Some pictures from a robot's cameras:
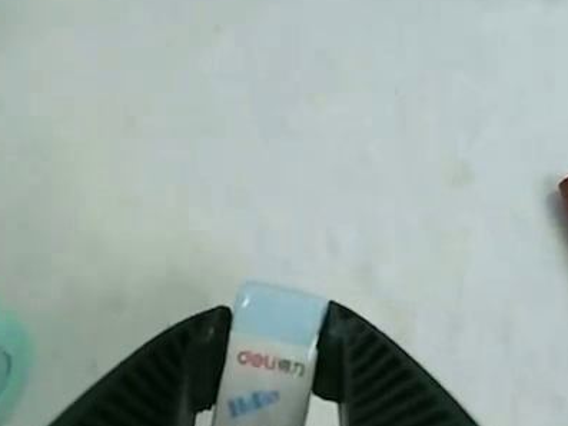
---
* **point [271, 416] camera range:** 12 cm
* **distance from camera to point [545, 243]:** 22 cm
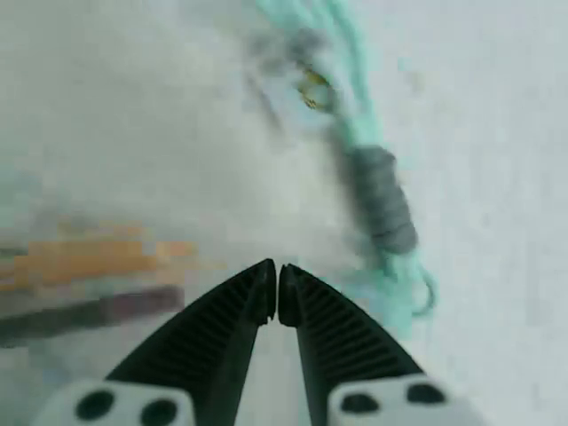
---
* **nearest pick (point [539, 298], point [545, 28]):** Point [545, 28]
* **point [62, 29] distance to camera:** 13 cm
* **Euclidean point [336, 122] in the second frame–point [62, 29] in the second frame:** 10 cm
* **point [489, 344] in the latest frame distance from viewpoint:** 16 cm
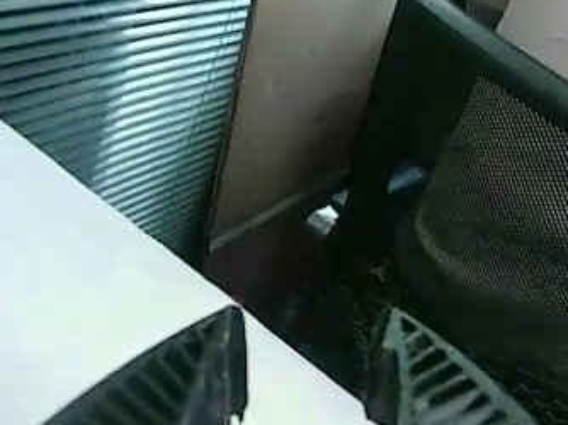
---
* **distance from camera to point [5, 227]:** 48 cm
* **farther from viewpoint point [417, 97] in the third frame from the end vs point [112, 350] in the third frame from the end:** Point [417, 97] in the third frame from the end
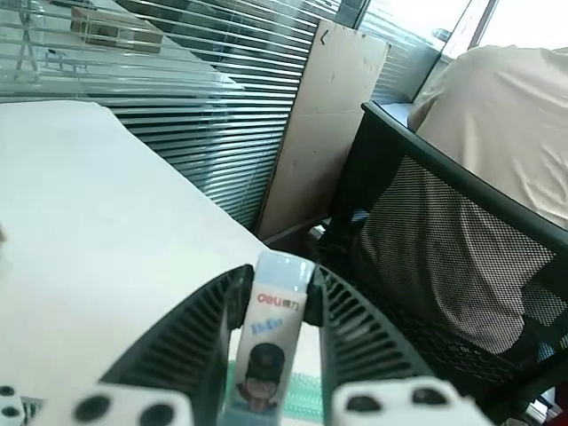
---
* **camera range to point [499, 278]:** 66 cm
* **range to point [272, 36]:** 95 cm
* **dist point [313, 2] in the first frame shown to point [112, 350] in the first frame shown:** 15 cm
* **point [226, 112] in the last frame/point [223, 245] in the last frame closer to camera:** Point [223, 245] in the last frame
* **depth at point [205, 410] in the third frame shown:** 12 cm
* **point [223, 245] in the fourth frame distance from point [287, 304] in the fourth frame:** 36 cm
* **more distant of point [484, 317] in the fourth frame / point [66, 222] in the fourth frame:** Point [484, 317] in the fourth frame
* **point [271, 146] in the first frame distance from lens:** 23 cm
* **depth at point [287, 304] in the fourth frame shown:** 13 cm
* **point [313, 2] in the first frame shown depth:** 25 cm
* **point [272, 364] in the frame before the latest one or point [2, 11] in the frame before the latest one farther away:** Point [2, 11] in the frame before the latest one
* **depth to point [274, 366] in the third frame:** 47 cm
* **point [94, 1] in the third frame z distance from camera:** 88 cm
